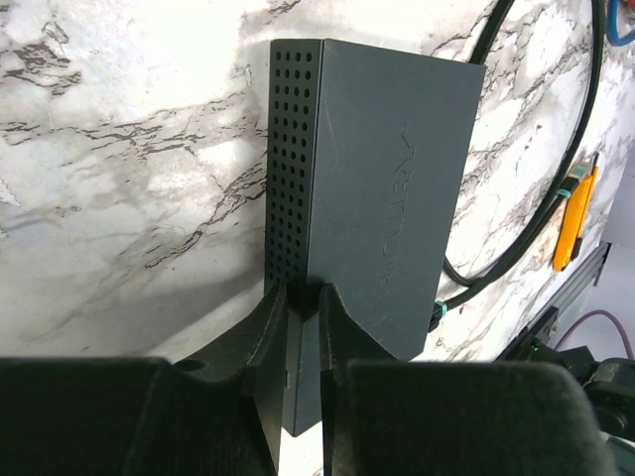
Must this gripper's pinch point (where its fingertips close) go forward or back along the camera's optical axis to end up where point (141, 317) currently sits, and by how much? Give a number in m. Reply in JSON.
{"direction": "back", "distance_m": 0.020}

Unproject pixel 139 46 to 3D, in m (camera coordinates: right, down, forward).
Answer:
(-0.047, -0.051, 0.100)

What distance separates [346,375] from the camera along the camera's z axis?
0.040m

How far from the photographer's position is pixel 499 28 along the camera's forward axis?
20.6cm

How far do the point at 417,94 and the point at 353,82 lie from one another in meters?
0.035

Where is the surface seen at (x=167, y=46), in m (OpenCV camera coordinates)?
(-0.042, -0.054, 0.105)

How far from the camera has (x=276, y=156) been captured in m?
0.136

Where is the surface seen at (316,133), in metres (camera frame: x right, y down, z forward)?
(-0.002, -0.034, 0.120)

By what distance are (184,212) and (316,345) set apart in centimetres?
7.3

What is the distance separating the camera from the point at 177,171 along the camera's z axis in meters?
0.119

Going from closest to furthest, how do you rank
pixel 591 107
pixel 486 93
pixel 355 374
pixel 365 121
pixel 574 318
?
pixel 355 374, pixel 365 121, pixel 486 93, pixel 591 107, pixel 574 318

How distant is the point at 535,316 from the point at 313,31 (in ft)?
1.702

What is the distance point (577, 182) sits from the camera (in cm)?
38.9

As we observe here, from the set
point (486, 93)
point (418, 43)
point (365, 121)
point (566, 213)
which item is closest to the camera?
point (365, 121)

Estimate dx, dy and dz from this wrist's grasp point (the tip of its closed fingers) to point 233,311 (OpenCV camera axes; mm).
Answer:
(-28, 9, 6)

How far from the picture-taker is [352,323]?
4.00 inches

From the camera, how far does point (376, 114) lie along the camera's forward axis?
0.441ft

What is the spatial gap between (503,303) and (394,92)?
0.333 meters

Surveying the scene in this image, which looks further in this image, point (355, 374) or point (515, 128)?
point (515, 128)

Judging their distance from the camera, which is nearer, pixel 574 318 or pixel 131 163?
pixel 131 163

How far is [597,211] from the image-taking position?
0.556 metres

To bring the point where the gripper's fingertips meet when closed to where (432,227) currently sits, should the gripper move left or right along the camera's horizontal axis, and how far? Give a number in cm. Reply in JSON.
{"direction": "right", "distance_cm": 6.0}

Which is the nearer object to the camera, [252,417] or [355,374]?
[355,374]

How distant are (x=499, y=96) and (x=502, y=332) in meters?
0.291

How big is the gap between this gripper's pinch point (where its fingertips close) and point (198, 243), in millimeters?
43

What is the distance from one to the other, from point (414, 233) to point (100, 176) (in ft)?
0.414

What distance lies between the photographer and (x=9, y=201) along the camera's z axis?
9.4 cm
